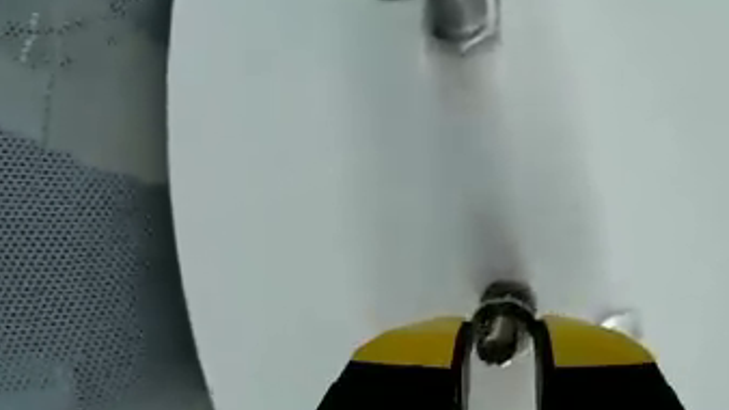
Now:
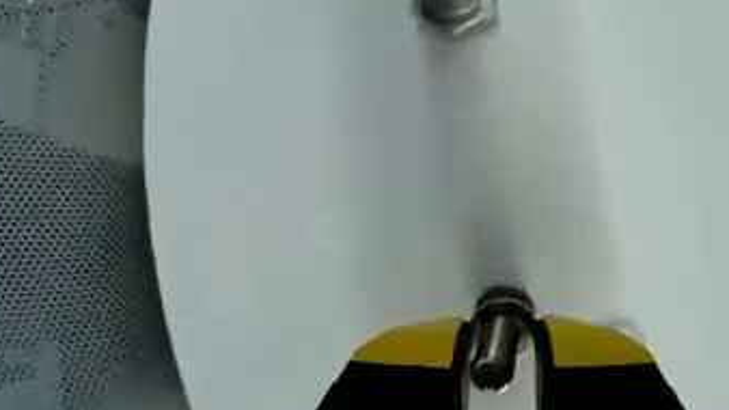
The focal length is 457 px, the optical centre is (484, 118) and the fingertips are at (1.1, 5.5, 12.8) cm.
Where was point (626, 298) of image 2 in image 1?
[626, 298]
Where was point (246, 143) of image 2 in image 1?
[268, 153]
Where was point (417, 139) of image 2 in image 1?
[428, 145]
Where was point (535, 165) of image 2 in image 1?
[536, 165]
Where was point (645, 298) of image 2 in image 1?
[644, 297]
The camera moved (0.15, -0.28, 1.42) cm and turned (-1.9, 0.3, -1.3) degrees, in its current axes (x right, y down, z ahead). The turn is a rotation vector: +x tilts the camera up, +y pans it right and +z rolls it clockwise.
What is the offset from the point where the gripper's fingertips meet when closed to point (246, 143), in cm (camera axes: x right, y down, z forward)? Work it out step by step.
In image 1: (268, 153)
Lens distortion: too large to triangulate
Estimated depth ≈ 16.0 cm
Right of the camera ≈ -9.2 cm
Down from the camera ≈ 1.0 cm
From the fingertips = (right, down, depth) − fingertips = (-9.2, 1.0, 16.0) − (1.1, 5.5, 12.8) = (-10.3, -4.5, 3.2) cm
Between the fingers? no
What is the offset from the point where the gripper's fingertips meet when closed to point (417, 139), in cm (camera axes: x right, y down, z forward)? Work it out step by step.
In image 1: (428, 145)
Lens distortion: small
Without the rotation = (428, 145) rotated by (1.9, -0.3, 1.3) degrees = (425, 129)
Shift in y = 129 − 139 = -10 px
Pixels from centre = 129 − 118 = 11 px
Depth = (focal length × move down − pixels from centre × move ahead) ÷ shift = (457 × (-0.28) − 11 × 1.42) ÷ (-10) = (-127.96 − 15.62) ÷ (-10) = -143.58 ÷ (-10) = 14.4 cm
Right of the camera = (x − centre x) × depth ÷ focal length = (417 − 484) × 14.4 ÷ 457 = -2.1 cm
Down from the camera = (y − centre y) × depth ÷ focal length = (139 − 118) × 14.4 ÷ 457 = 0.7 cm
From the fingertips = (right, down, depth) − fingertips = (-2.1, 0.7, 14.4) − (1.1, 5.5, 12.8) = (-3.2, -4.8, 1.6) cm
Between the fingers? no
